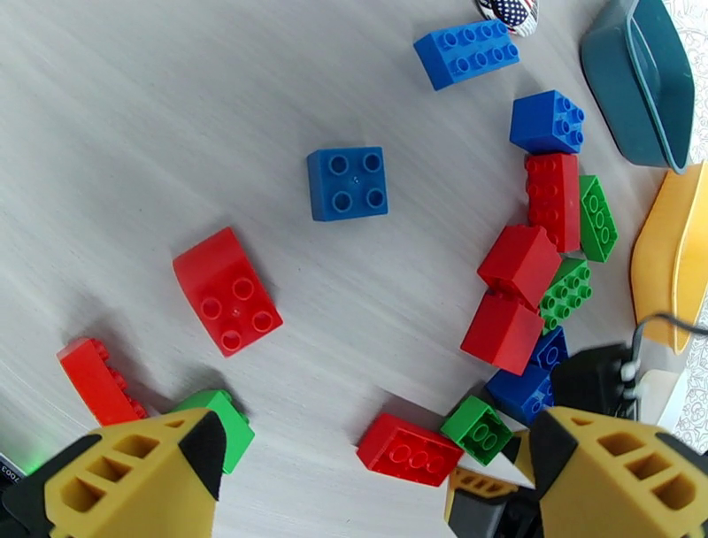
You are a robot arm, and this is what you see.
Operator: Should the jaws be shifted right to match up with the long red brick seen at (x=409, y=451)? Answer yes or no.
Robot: yes
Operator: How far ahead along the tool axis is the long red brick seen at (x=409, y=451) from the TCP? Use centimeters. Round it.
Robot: 7 centimeters
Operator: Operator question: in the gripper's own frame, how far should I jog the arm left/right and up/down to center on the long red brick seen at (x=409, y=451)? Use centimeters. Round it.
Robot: right by 2 centimeters and down by 10 centimeters
